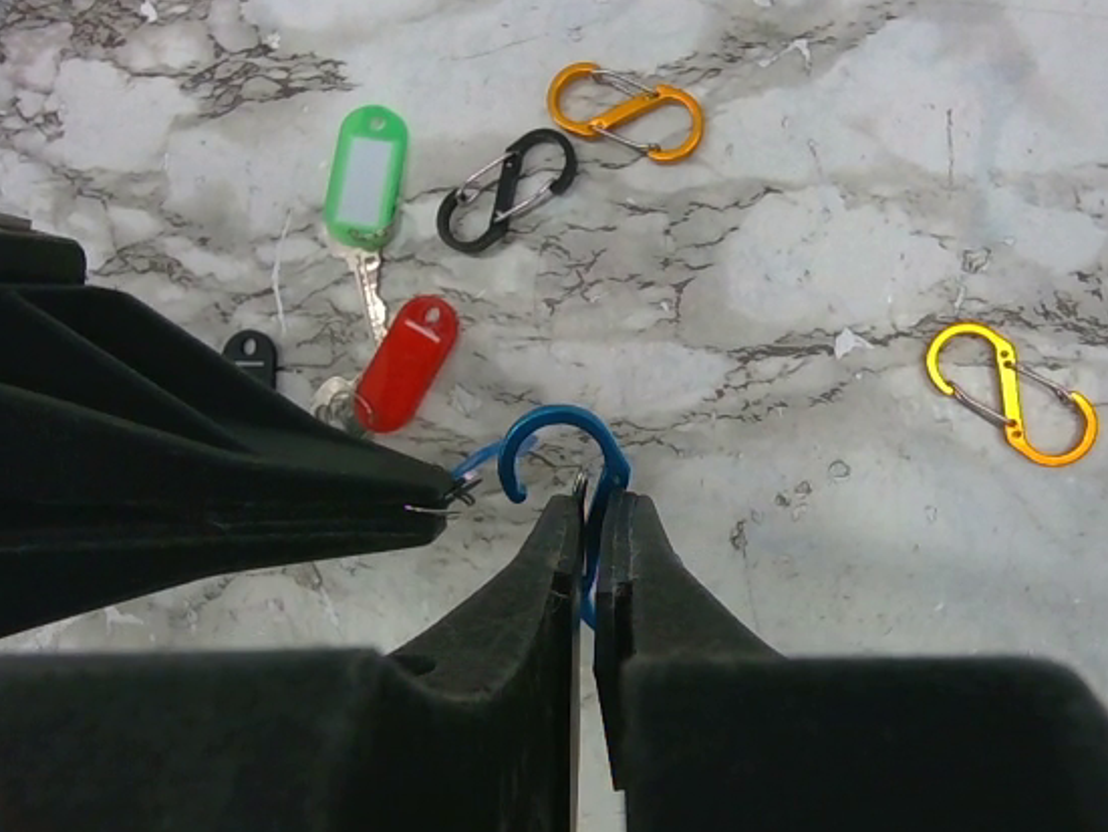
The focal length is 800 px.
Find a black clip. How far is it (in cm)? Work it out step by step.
Position in the image: (514, 160)
Edge pixels: (442, 239), (569, 144)
Span in the image = √((569 - 442)² + (239 - 144)²) = 159 px
Physical span ≈ 5.1 cm
Distance from the camera = focal length × physical span / span in the image = 800 × 5.1 / 159 = 25.7 cm
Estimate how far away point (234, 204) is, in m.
0.281
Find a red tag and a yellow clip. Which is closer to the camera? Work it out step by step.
Red tag: at (416, 347), depth ≈ 26.0 cm
Yellow clip: at (1006, 357), depth ≈ 22.1 cm
Comparison: 22.1 < 26.0
Closer to the camera: yellow clip
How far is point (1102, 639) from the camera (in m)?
0.219
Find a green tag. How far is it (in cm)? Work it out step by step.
Position in the image: (365, 184)
Edge pixels: (355, 246), (377, 105)
Span in the image = √((377 - 355)² + (246 - 105)²) = 143 px
Physical span ≈ 4.9 cm
Distance from the camera = focal length × physical span / span in the image = 800 × 4.9 / 143 = 27.4 cm
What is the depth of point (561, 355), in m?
0.254
